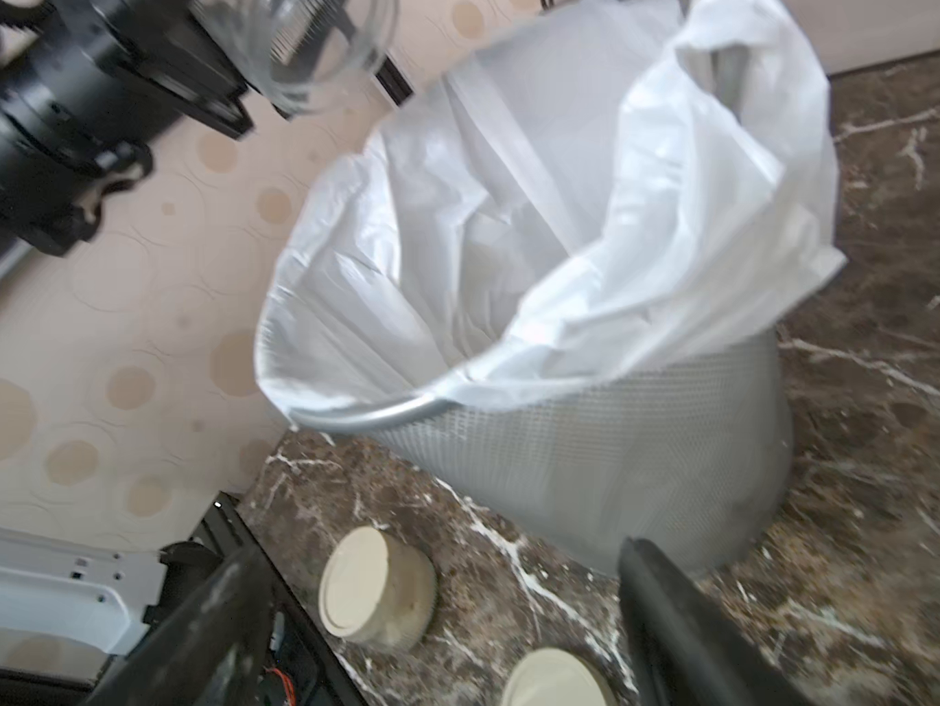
The in-plane displacement between the gripper axis and the lid at (554, 686) amounts to seven centimetres right and twenty-six centimetres down.
Measured along the approach axis, the fingertips are short of the lid at (554, 686) by eleven centimetres.
